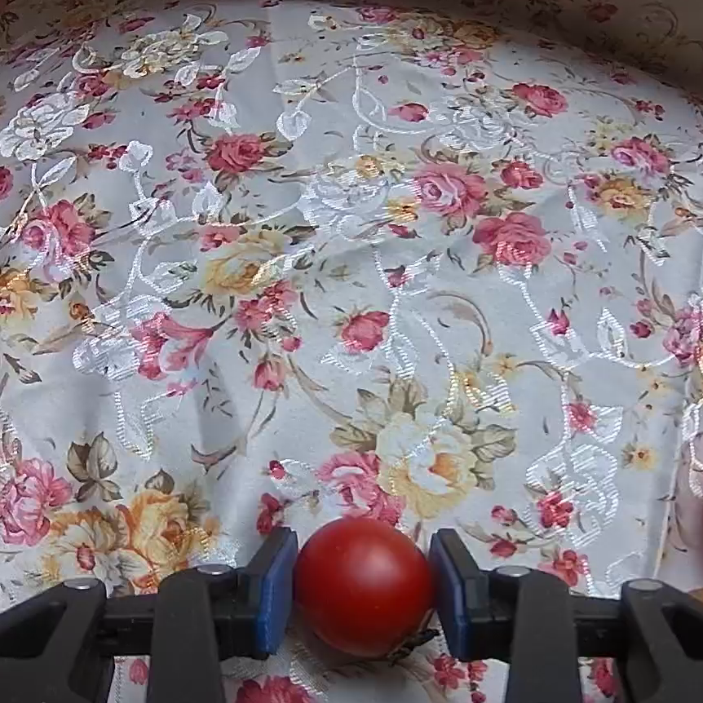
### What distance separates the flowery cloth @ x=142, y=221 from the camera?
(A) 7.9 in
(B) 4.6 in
(A) 7.9 in

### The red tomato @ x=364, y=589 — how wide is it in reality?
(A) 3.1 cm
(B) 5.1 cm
(A) 3.1 cm

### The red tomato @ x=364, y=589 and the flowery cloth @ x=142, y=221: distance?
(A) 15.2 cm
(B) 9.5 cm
(A) 15.2 cm

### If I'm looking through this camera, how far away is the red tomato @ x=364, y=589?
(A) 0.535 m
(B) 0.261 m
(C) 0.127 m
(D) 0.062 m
(C) 0.127 m

